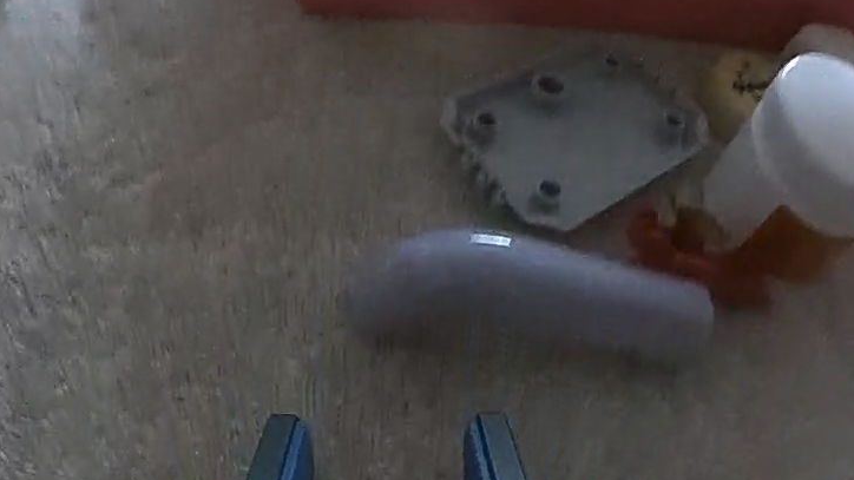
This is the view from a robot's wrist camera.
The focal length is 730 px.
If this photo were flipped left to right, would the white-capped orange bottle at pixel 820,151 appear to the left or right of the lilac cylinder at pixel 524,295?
left

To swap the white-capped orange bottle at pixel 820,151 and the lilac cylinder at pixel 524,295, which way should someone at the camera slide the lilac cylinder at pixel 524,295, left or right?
right

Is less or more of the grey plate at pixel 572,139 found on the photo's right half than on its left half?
more

